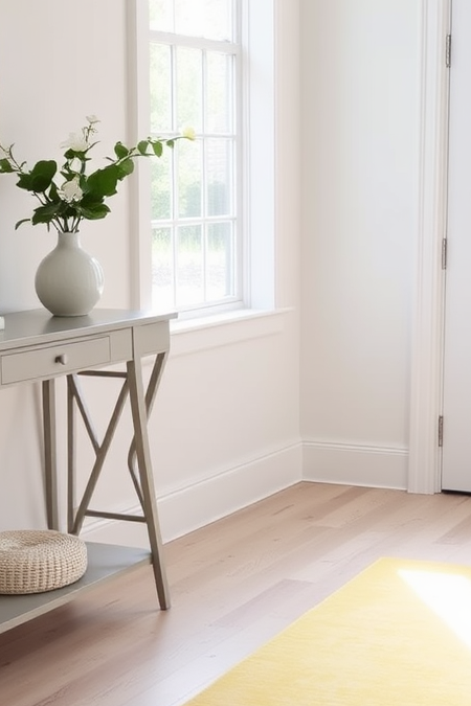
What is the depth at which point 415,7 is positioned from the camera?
5523mm

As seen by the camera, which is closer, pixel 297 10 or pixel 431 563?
pixel 431 563

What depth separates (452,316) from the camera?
5599 millimetres

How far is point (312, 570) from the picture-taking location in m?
4.53

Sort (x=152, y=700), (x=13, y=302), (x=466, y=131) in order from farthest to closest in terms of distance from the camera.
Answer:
(x=466, y=131), (x=13, y=302), (x=152, y=700)

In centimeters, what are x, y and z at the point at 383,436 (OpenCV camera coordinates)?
(62, 35, 580)

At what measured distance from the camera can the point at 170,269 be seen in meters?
5.18

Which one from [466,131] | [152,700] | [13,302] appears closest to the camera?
[152,700]

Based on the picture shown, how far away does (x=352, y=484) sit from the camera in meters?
5.88

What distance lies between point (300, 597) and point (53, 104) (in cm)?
169

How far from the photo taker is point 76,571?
3664 millimetres

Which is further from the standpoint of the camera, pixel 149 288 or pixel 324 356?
pixel 324 356

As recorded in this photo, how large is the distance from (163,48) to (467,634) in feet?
7.99

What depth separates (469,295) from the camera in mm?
5556

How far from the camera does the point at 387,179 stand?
566 cm

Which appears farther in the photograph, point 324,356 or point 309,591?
point 324,356

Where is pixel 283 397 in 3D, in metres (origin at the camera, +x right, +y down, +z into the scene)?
(0.20, 0.19, 5.79)

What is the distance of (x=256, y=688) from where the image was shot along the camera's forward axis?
3.41m

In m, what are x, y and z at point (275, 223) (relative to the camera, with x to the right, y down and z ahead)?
(0.16, -0.53, 5.64)

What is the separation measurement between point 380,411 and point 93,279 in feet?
7.35

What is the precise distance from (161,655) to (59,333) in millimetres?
911

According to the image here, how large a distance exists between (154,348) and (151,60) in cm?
141

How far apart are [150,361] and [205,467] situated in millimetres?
582
